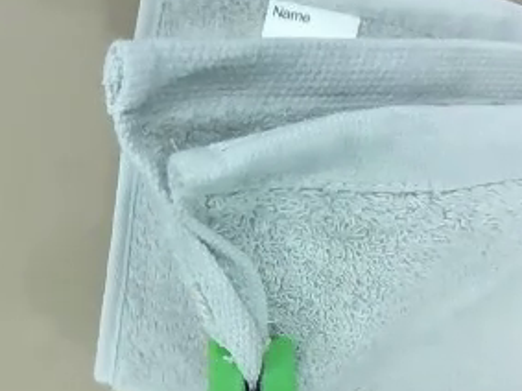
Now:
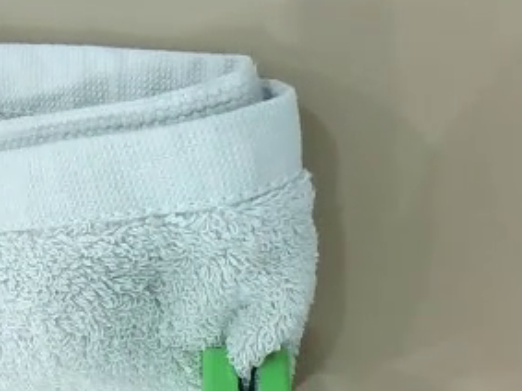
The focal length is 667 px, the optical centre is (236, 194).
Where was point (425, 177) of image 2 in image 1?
out of view
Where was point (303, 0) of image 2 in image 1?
out of view
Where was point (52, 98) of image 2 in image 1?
[480, 30]
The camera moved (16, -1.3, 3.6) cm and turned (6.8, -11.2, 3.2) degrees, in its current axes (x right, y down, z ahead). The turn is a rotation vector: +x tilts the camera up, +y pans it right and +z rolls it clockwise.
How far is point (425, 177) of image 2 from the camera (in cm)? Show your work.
Match in image 1: out of view, so can't triangulate
Depth by eye ≈ 14.6 cm
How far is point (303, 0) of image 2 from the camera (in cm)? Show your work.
Match in image 1: out of view, so can't triangulate
Depth by eye ≈ 14.6 cm
